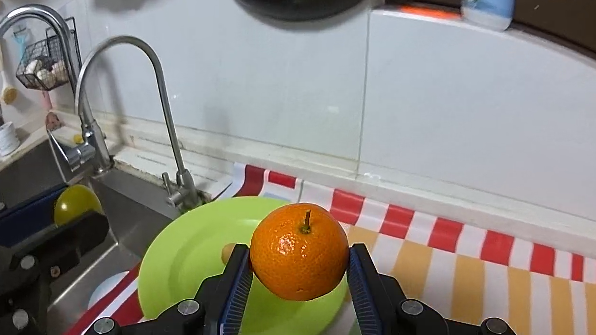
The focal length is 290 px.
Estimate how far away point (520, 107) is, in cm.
24.1
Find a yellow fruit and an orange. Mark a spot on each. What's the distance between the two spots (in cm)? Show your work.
Yellow fruit: pixel (76, 198), depth ≈ 11.7 cm
Orange: pixel (299, 246), depth ≈ 11.0 cm
Difference in the image plane ≈ 11.3 cm
Depth difference = 11.7 − 11.0 = 0.7 cm
Distance = √(difference in the image plane² + depth difference²) = √(11.3² + 0.7²) = 11.3 cm
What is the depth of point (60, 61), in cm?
49.0
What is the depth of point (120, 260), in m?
0.553
